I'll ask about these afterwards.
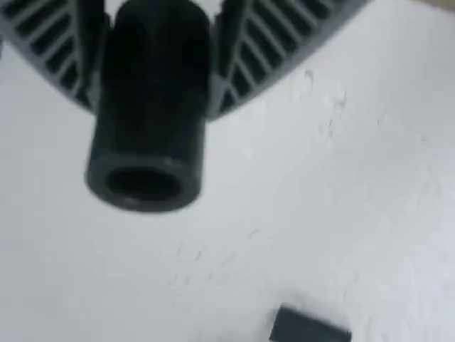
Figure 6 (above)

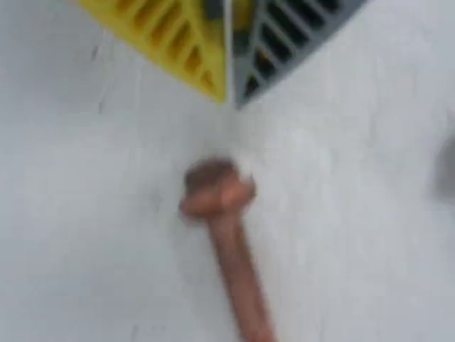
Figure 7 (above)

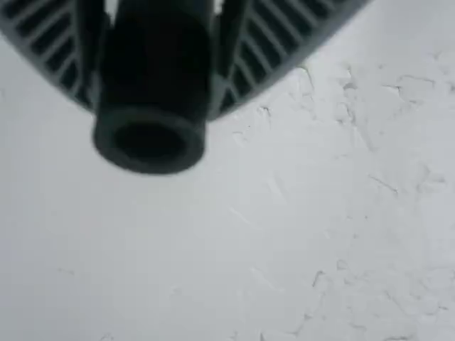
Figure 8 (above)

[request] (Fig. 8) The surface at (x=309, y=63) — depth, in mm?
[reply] 240 millimeters
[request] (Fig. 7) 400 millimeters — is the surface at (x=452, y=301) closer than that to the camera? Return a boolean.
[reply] True
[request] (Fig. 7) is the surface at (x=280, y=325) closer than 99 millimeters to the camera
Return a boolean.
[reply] False
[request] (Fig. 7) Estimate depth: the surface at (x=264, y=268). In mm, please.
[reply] 166 millimeters
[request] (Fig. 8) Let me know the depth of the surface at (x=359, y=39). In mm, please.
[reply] 239 millimeters
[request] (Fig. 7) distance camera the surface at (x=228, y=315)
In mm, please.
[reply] 156 millimeters
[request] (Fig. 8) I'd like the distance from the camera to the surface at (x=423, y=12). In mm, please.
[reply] 236 millimeters
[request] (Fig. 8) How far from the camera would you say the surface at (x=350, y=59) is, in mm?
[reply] 240 millimeters
